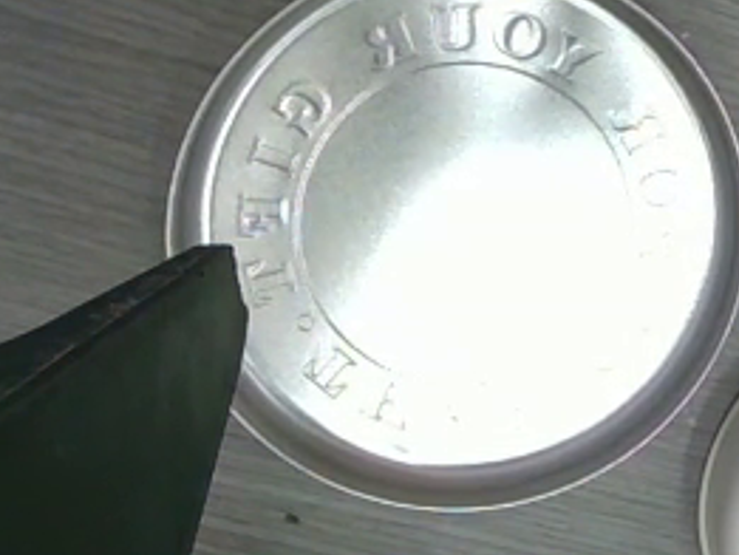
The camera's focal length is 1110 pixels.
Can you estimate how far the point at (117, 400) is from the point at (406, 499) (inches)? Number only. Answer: 7.3
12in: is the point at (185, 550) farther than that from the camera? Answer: no
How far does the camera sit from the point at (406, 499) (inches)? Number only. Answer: 11.5
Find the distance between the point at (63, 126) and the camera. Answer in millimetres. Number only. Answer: 275
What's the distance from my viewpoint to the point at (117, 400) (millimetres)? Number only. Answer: 117
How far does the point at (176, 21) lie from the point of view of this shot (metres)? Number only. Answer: 0.267
